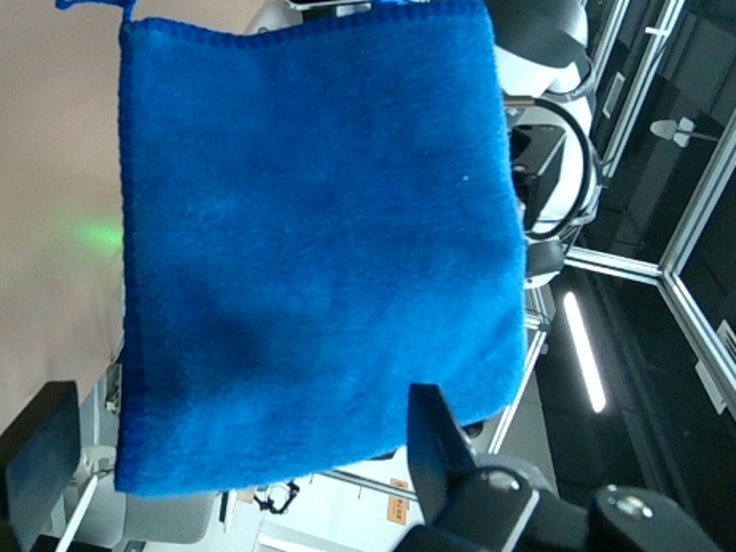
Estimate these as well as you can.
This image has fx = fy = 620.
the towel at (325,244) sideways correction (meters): right by 0.02
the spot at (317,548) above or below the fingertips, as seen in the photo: below
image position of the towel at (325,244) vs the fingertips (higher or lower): higher
